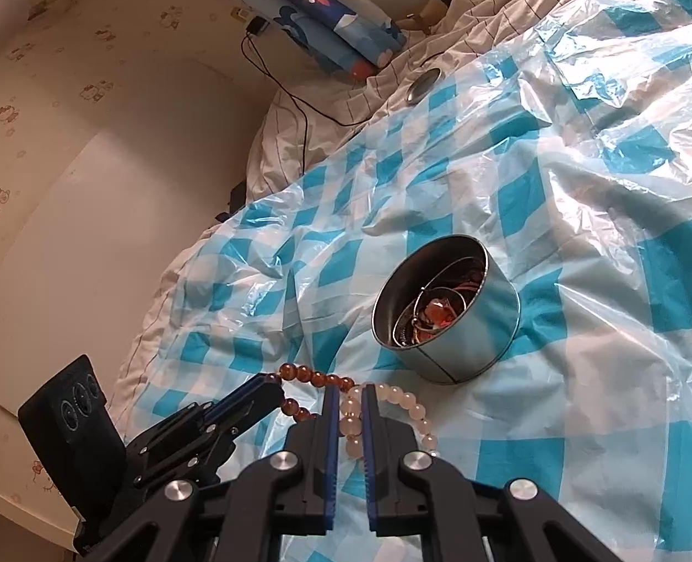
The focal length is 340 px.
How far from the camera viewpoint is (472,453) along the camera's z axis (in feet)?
0.56

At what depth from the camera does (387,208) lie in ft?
1.27

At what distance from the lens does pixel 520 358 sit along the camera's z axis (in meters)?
0.18

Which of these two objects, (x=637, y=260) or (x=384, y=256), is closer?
(x=637, y=260)

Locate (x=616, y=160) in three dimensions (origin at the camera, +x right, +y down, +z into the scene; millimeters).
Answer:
(188, -91, 171)

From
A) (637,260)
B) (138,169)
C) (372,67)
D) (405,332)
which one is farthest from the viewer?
(138,169)

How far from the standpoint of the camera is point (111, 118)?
2.707 feet

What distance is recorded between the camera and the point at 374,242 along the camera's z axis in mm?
378

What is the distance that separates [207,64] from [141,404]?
125.0cm

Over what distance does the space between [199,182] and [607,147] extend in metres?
1.05

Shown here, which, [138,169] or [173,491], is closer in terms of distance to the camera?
[173,491]

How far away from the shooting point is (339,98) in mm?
811

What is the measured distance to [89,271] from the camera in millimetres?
728

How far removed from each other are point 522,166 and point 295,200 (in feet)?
1.74

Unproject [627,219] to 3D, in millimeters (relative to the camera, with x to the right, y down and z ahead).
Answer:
(168, -43, 150)

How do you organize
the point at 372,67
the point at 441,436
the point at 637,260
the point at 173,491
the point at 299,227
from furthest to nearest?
1. the point at 372,67
2. the point at 299,227
3. the point at 441,436
4. the point at 637,260
5. the point at 173,491

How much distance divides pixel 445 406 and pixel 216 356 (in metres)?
0.42

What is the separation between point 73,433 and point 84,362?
6.8cm

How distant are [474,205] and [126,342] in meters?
0.87

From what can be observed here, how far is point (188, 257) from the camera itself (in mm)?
644

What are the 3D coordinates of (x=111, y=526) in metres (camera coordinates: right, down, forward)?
(-0.124, 0.122, 0.108)

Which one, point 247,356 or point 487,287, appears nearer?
point 487,287

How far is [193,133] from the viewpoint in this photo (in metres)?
0.99
